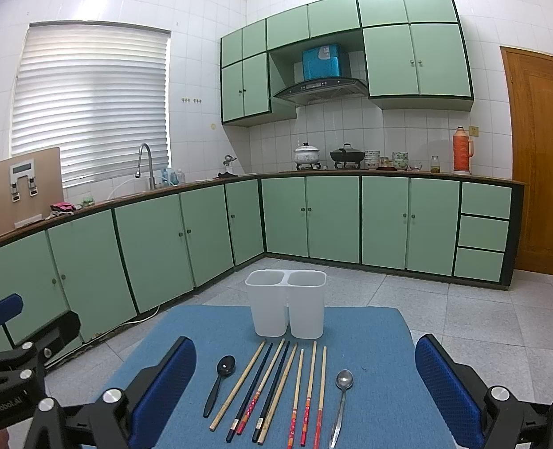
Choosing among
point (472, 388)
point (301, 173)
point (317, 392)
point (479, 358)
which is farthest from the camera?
point (301, 173)

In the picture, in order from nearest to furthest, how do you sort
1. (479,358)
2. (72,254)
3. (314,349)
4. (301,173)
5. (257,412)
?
(257,412) → (314,349) → (479,358) → (72,254) → (301,173)

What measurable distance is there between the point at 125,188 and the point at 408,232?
216.0 centimetres

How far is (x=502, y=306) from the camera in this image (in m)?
1.227

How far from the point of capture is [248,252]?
238.1 cm

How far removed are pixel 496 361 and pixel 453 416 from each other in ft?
4.335

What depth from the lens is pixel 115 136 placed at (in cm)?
180.0

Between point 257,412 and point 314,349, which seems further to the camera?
point 314,349

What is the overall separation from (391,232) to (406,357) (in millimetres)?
1573

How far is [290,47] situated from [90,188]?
6.630ft

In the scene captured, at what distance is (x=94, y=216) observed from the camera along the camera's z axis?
50.34 inches

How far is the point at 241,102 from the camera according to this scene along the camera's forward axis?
2.499 m

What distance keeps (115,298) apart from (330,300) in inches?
52.71

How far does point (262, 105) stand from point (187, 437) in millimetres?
2516

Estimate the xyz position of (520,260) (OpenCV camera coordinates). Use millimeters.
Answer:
(2116, 240, 1653)

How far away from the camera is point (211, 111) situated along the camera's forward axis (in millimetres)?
2581

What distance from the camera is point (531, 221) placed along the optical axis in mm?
1545

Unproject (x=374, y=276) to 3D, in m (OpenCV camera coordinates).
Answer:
(0.736, 0.384, 1.919)

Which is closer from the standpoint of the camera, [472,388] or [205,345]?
[472,388]

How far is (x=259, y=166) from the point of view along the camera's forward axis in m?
3.100

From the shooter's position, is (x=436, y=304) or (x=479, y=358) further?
(x=436, y=304)

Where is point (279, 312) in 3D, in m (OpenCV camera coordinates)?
(0.003, 0.168, 0.502)

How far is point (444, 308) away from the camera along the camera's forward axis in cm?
134.8
